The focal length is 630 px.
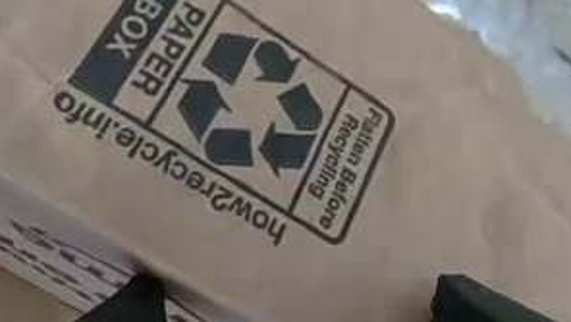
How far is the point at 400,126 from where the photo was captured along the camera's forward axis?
113 millimetres

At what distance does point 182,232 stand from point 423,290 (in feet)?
0.14

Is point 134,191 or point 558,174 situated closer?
point 134,191

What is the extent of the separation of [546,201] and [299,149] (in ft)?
0.17

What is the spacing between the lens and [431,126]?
116 mm

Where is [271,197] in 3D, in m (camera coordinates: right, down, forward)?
(-0.003, 0.006, 0.100)

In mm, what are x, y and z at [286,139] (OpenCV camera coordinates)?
(0, -3, 104)

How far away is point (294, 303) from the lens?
9.8cm

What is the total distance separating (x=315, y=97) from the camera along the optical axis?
10.7 cm

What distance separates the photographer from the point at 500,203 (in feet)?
0.39

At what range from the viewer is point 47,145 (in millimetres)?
88

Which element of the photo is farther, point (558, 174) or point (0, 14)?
point (558, 174)

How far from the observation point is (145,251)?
9.1 centimetres

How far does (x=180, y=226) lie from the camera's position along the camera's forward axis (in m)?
0.09

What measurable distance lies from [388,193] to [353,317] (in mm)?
22

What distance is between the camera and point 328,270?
0.10 meters

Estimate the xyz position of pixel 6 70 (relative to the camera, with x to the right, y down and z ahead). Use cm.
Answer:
(-4.0, -1.3, 8.8)

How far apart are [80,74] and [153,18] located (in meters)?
0.01

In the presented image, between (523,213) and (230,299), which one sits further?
(523,213)

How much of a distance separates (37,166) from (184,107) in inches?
0.94

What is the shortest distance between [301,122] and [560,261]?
0.189ft
